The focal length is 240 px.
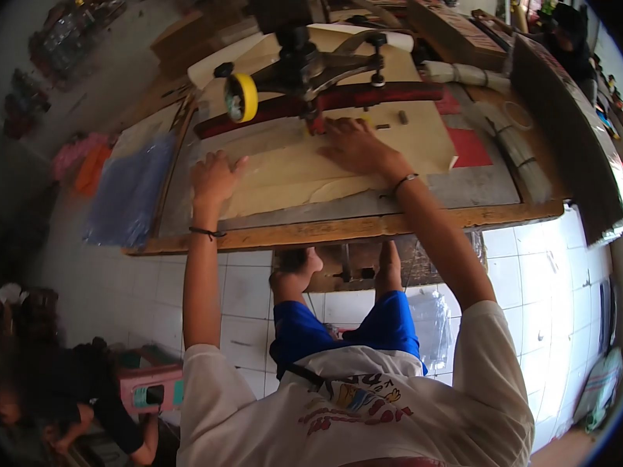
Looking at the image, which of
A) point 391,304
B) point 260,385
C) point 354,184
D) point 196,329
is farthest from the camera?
point 260,385

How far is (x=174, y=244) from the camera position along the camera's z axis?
430 millimetres

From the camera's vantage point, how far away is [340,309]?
116.0cm

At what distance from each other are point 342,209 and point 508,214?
0.31 metres

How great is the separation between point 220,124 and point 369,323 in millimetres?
616

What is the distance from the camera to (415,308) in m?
1.05

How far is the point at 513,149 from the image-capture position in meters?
0.32

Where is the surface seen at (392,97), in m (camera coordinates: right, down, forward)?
(0.147, -0.239, 0.357)

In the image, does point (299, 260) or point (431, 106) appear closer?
point (431, 106)

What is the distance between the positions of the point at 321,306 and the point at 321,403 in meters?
0.85

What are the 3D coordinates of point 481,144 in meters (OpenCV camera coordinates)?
(0.345, -0.175, 0.364)

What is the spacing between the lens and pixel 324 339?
58.8 cm

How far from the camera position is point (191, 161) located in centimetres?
49.7

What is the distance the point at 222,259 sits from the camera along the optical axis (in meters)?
1.35

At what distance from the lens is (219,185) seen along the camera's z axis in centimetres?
38.9

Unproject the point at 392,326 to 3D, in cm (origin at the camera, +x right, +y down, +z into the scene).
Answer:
(20.6, 23.5, 54.9)

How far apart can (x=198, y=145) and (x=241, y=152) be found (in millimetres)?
143

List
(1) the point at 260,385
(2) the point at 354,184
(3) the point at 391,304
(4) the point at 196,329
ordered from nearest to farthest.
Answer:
(4) the point at 196,329
(2) the point at 354,184
(3) the point at 391,304
(1) the point at 260,385

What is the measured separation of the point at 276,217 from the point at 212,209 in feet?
0.36

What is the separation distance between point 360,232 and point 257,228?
0.17 m

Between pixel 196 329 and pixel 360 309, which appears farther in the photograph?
pixel 360 309

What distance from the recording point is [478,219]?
333mm
